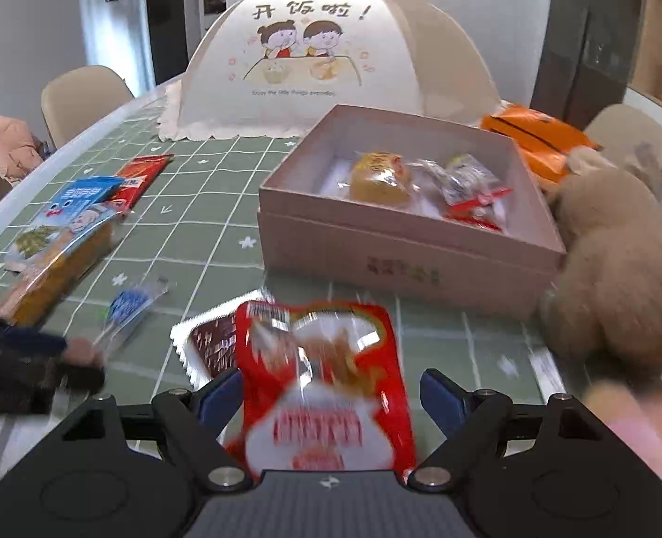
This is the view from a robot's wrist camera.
What's the straight distance from the plush bear located at (621,265) over to the pink box located at (400,236)?
(1) 8.8 cm (2) 13.7 cm

2

distance camera the point at (530,125)
(1) 8.3 cm (2) 21.7 cm (3) 13.5 cm (4) 35.0 cm

4

For the log: distance between the point at (530,125) and the point at (142,422)?
(1) 6.7 cm (2) 45.6 cm (3) 12.7 cm (4) 24.0 cm

2

How far back from the lens is the pink box located at (400,236)?
(1) 20.7 cm (2) 39.5 cm

1

quick q: the plush bear located at (621,265) under 27 cm from the cam?
(1) No (2) Yes

2

